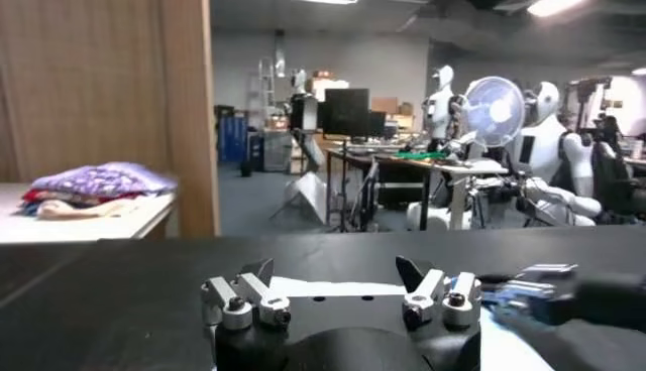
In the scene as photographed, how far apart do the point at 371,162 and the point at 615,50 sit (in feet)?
20.064

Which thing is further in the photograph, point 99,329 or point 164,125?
point 164,125

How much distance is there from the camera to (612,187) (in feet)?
6.227

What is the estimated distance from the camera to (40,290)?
41.3 centimetres

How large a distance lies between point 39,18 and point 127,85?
302 mm

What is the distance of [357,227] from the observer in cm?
270.1

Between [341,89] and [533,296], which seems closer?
[533,296]

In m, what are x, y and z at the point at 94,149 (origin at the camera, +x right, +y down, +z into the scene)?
(-0.855, -0.139, 1.224)

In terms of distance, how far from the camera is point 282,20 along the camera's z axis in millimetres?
7363

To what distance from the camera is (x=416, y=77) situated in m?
7.106

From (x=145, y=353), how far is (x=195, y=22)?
0.906 m

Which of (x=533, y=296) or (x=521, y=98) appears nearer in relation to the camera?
(x=533, y=296)

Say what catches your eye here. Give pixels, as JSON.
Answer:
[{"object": "shirt", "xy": [333, 290]}]

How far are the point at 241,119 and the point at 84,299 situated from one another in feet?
24.990

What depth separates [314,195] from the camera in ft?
11.039

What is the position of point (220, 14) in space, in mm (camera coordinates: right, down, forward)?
(-2340, -3895, 7450)

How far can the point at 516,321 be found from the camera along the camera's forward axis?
379mm

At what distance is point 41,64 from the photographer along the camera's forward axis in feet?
3.627
